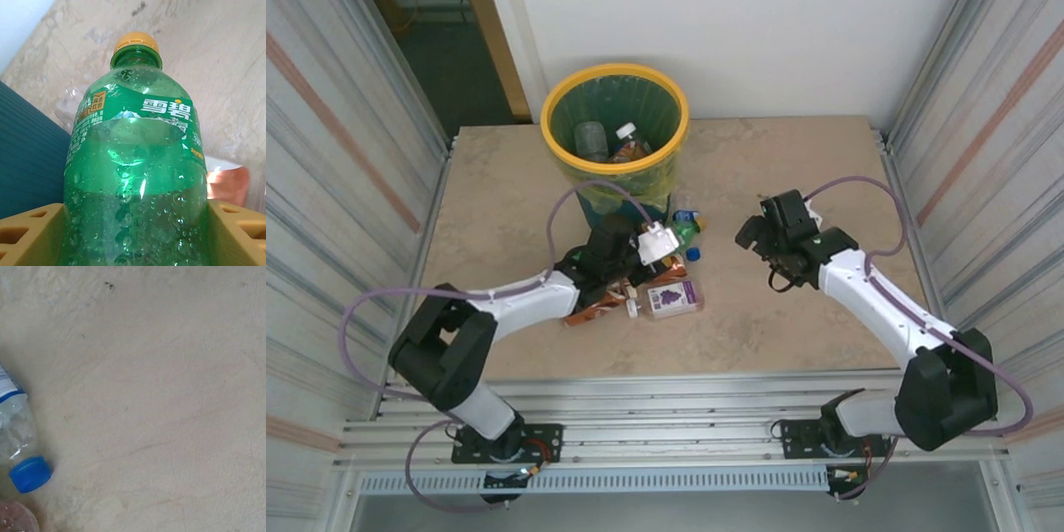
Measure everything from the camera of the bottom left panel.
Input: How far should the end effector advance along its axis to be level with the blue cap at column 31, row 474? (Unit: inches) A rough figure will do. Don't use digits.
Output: Five inches.
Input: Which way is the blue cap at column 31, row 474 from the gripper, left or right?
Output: Left.
